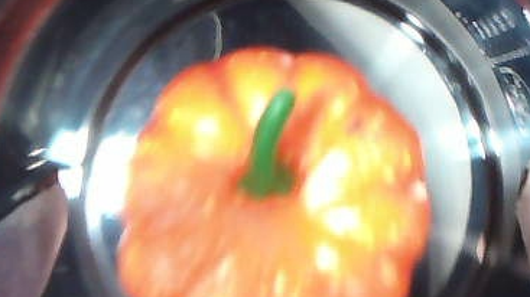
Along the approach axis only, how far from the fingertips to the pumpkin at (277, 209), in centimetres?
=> 1.0 centimetres
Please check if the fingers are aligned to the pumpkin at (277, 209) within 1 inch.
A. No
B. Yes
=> B
